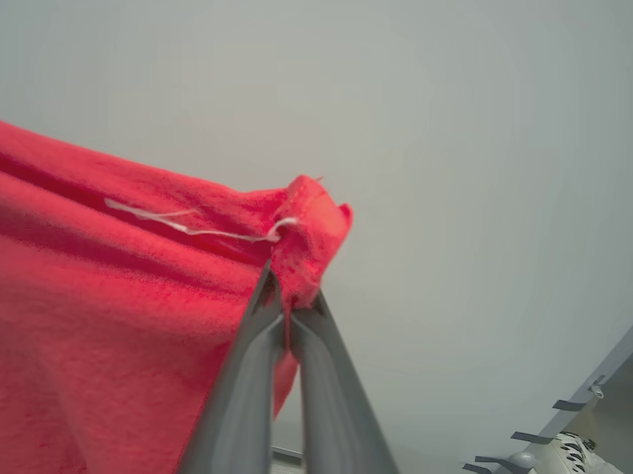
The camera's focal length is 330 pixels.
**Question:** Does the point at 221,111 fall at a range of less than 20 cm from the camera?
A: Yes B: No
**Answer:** B

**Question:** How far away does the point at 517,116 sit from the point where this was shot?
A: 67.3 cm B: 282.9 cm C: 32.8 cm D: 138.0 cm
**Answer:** C

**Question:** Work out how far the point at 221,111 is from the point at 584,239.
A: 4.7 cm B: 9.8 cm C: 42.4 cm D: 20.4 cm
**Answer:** C

